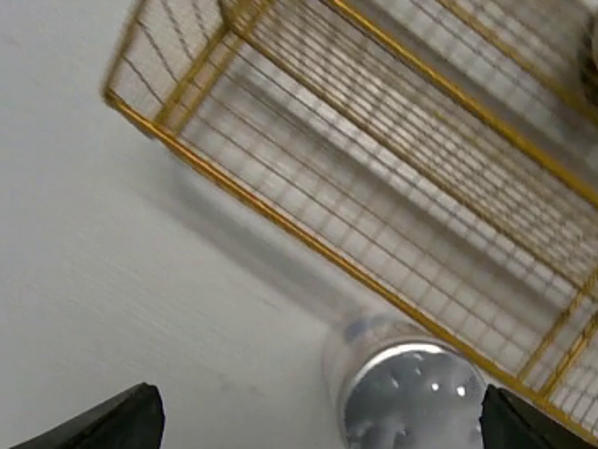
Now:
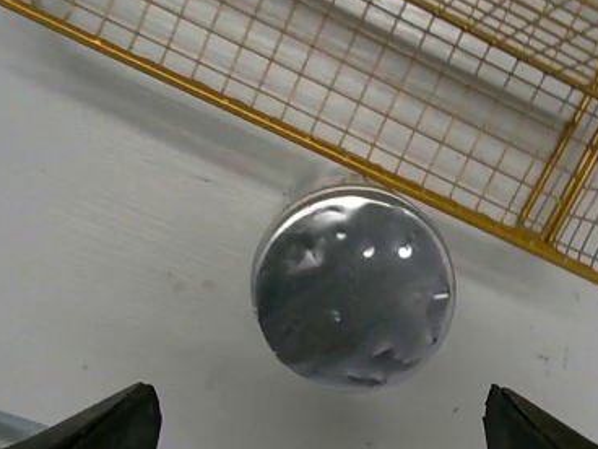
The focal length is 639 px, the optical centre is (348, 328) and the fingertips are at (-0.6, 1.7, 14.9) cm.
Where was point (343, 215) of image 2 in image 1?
[423, 358]
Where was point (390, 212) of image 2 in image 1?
[455, 361]
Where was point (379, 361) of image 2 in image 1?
out of view
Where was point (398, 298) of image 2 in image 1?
[451, 424]
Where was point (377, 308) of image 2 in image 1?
[434, 429]
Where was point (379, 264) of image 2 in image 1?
[441, 397]
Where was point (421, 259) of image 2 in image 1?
[471, 399]
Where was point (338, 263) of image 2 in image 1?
[411, 391]
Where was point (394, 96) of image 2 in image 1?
[438, 270]
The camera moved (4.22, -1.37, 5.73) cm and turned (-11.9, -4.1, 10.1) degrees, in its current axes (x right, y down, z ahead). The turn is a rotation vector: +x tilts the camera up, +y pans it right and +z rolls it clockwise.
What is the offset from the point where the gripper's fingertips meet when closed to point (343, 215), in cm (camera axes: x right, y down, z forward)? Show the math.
Same point in image 1: (423, 358)
Lens distortion: small
Without the rotation = (423, 358) rotated by (11.9, 4.1, -10.1) degrees = (463, 206)
Shift in x = 463 - 343 = 120 px
Pixels from centre = 463 - 348 = 115 px
Depth = (focal length × move right - pixels from centre × move ahead) / shift = (639 × 4.22 - 115 × 5.73) / 120 = (2696.58 - 658.95) / 120 = 2037.63 / 120 = 17.0 cm
Right of the camera = (x - centre x) × depth / focal length = (343 - 348) × 17.0 / 639 = -0.1 cm
Down from the camera = (y - centre y) × depth / focal length = (215 - 328) × 17.0 / 639 = -3.0 cm
From the fingertips = (right, down, depth) - fingertips = (-0.1, -3.0, 17.0) - (-0.6, 1.7, 14.9) = (0.5, -4.7, 2.1) cm
Is that point where the fingertips would close? no
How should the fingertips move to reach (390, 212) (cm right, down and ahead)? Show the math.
Same point in image 1: (455, 361)
Lens distortion: small
Without the rotation = (455, 361) rotated by (11.9, 4.1, -10.1) degrees = (497, 203)
Shift in x = 497 - 390 = 107 px
Pixels from centre = 497 - 348 = 149 px
Depth = (focal length × move right - pixels from centre × move ahead) / shift = (639 × 4.22 - 149 × 5.73) / 107 = (2696.58 - 853.77) / 107 = 1842.81 / 107 = 17.2 cm
Right of the camera = (x - centre x) × depth / focal length = (390 - 348) × 17.2 / 639 = 1.1 cm
Down from the camera = (y - centre y) × depth / focal length = (212 - 328) × 17.2 / 639 = -3.1 cm
From the fingertips = (right, down, depth) - fingertips = (1.1, -3.1, 17.2) - (-0.6, 1.7, 14.9) = (1.7, -4.8, 2.3) cm
Is that point where the fingertips would close? no
